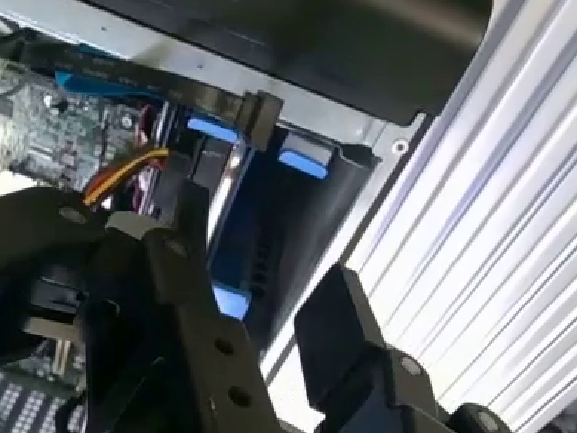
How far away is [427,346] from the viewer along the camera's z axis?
0.47 meters

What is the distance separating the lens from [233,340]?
0.09 m

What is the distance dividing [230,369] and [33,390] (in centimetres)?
46.8

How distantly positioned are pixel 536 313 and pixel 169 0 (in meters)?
0.37

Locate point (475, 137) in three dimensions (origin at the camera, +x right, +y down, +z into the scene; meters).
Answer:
(0.111, -0.047, 0.365)

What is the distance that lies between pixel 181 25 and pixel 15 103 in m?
0.23

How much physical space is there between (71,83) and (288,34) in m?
0.08

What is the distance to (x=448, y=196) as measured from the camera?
1.277 ft

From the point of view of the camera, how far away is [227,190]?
8.43 inches

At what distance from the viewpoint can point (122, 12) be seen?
0.527 feet

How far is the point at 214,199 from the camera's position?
0.21 m

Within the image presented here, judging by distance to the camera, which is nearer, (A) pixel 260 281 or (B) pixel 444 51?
(B) pixel 444 51

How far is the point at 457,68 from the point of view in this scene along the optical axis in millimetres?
163

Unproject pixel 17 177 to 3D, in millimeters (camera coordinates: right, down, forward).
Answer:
(-175, -26, 369)

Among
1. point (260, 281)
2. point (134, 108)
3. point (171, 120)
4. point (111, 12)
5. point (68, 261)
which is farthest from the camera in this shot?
point (134, 108)

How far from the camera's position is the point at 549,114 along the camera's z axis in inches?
13.93

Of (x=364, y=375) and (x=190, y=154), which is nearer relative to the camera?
(x=364, y=375)

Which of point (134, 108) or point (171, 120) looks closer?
point (171, 120)

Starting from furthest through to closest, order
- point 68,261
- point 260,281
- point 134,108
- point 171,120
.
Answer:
point 134,108, point 260,281, point 171,120, point 68,261

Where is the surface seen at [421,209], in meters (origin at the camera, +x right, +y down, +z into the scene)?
(0.087, -0.004, 0.397)

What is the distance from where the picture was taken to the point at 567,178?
0.38m

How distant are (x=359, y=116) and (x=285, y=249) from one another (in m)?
0.10

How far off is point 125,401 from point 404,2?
12.2 centimetres
